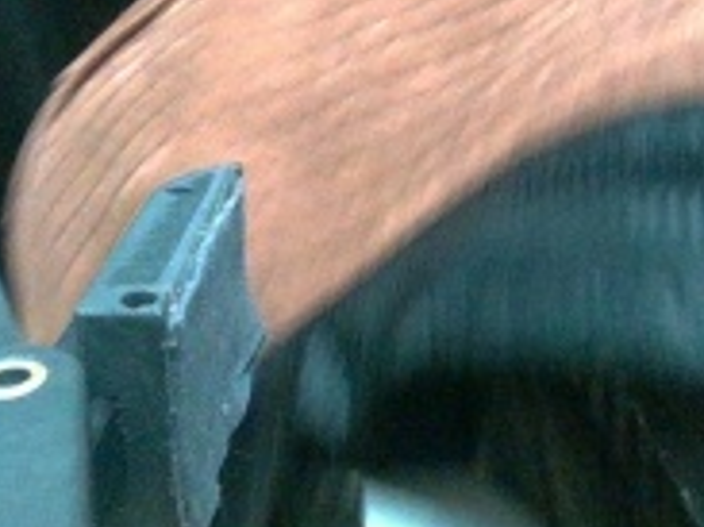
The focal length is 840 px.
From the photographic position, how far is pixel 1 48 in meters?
1.335

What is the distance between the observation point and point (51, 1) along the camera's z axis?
133.2 cm

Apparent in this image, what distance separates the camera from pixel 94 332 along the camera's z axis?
0.084 m

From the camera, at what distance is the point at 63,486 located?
0.218 ft

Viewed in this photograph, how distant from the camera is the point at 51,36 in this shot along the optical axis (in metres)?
1.340

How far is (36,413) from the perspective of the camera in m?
0.074

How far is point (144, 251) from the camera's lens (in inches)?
3.76

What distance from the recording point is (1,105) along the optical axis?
139.8 cm
